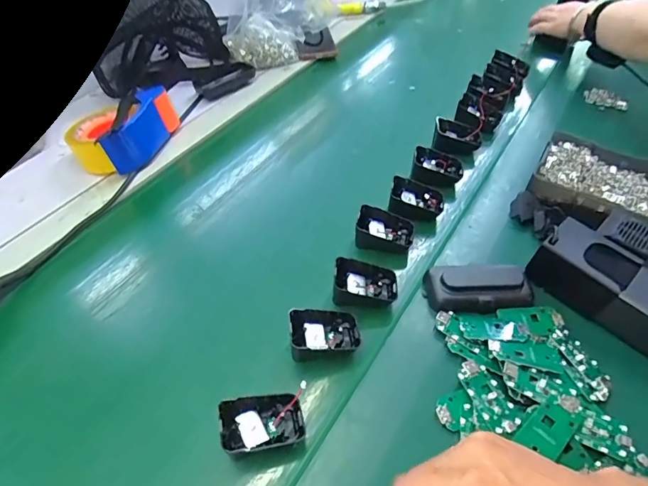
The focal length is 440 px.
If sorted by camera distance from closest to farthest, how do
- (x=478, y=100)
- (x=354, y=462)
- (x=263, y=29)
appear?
(x=354, y=462)
(x=478, y=100)
(x=263, y=29)

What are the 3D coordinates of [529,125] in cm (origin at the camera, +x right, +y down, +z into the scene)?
(32.2, -18.4, 68.3)

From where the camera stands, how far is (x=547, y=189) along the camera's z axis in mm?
525

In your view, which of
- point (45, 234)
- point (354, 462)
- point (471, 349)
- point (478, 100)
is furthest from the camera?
point (478, 100)

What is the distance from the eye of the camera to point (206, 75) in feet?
2.76

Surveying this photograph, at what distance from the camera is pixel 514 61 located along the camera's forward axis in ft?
2.50

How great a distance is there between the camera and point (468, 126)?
2.105 ft

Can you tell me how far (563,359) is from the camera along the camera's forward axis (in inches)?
15.93

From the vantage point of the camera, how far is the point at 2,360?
46.9 centimetres

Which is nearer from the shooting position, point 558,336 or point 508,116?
point 558,336

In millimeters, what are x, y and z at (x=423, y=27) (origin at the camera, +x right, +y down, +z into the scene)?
(252, -545, 1104)

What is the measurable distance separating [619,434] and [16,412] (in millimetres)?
572

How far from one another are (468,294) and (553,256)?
0.308ft

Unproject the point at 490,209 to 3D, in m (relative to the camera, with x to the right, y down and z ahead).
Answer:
(0.211, -0.042, 0.553)

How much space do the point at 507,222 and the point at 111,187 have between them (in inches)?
20.57

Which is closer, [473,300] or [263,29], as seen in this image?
[473,300]

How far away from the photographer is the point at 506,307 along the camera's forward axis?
44.6 cm

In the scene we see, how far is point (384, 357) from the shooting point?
1.405ft

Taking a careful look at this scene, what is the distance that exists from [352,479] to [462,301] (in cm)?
19.8

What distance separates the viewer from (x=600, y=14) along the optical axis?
2.267 ft

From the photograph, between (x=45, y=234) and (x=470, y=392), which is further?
(x=45, y=234)

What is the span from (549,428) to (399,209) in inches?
10.93

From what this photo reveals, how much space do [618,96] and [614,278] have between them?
450 mm
